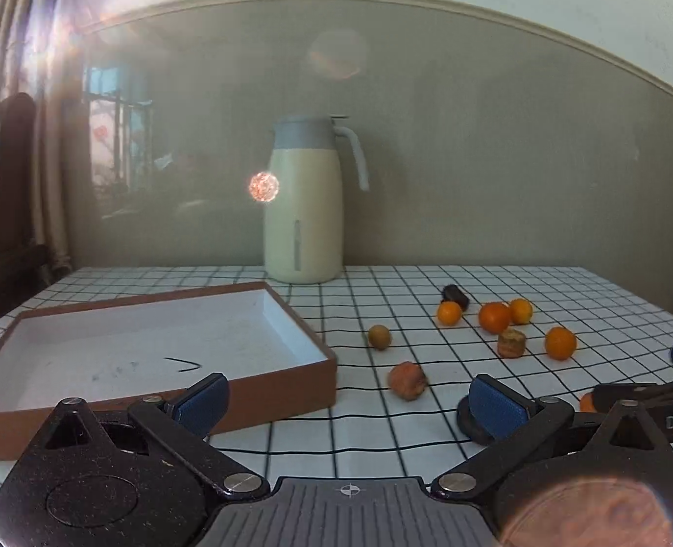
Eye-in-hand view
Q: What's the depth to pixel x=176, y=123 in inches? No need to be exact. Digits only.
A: 25
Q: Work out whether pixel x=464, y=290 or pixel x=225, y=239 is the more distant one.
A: pixel x=225, y=239
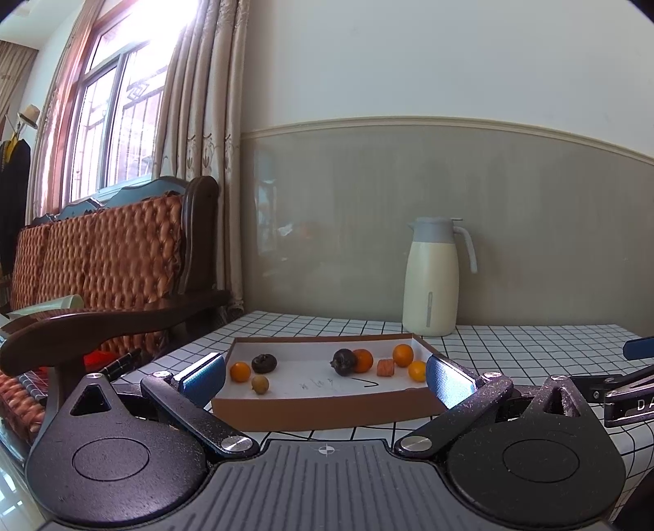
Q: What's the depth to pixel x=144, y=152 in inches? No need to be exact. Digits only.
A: 45
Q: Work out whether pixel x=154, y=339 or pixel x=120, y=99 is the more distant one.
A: pixel x=120, y=99
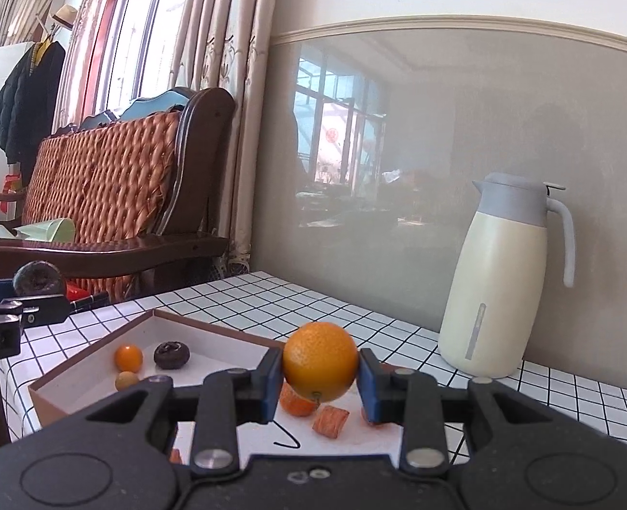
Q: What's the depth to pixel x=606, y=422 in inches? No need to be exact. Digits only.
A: 12
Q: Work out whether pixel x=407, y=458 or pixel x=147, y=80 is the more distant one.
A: pixel x=147, y=80
